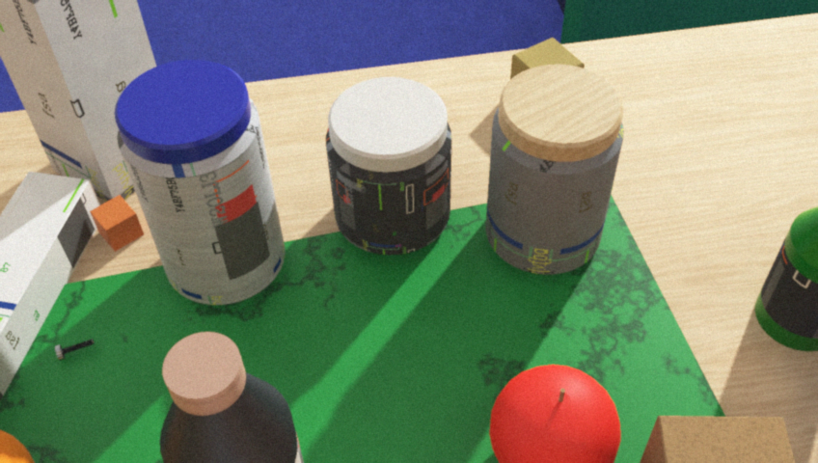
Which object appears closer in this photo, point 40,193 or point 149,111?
point 149,111

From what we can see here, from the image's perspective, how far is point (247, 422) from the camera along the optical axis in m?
0.365

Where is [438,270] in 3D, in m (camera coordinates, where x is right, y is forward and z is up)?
(0.020, 0.605, -0.026)

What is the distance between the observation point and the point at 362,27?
7.528 ft

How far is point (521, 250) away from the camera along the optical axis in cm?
58.2

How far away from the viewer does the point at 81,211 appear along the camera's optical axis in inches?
24.11

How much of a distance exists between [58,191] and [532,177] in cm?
31.9

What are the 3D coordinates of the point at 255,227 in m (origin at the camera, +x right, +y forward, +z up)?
(-0.093, 0.548, 0.003)

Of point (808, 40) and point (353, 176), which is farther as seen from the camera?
point (808, 40)

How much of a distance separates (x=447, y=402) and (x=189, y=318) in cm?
17.6

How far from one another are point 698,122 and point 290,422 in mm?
440

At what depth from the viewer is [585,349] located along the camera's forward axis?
0.563 metres

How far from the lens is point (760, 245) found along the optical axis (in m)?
0.616

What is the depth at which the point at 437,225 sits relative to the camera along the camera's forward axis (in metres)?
0.605

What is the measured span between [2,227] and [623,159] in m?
0.435

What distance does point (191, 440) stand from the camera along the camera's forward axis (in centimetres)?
36.3

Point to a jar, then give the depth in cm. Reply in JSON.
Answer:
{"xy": [553, 167], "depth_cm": 52.1}
